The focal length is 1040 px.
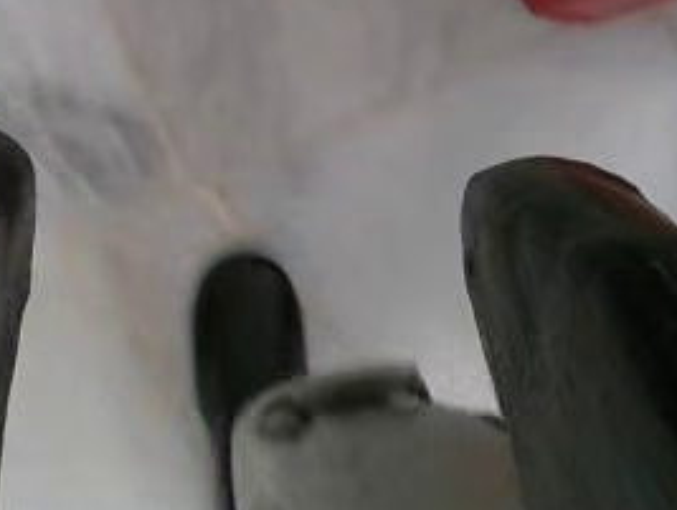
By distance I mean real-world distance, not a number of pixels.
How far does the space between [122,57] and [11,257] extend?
1.845ft

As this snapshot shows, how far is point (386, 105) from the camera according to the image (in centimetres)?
66.1

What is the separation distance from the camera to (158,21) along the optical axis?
63.0cm

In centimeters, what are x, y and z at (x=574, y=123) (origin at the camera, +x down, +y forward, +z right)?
(-8.6, 68.5, 14.8)

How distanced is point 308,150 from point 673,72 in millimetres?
242

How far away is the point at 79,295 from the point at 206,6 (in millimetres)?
197

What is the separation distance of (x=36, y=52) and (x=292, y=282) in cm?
21.5

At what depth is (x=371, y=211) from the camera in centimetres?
66.4

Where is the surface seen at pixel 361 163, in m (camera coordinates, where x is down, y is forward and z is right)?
(-0.058, 0.660, 0.013)

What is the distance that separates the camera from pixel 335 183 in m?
0.658

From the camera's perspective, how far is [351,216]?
66.2 cm

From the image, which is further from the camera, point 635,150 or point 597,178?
point 635,150

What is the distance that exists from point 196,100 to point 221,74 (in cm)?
2.3

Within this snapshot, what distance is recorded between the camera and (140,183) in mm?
636

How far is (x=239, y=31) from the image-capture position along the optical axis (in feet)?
2.099

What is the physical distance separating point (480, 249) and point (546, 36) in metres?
0.603

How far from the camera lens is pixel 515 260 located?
9.2 centimetres

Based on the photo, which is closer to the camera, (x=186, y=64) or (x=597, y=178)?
(x=597, y=178)

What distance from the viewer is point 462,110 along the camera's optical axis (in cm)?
67.0

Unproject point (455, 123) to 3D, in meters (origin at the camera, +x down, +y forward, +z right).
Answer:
(-0.085, 0.670, 0.073)
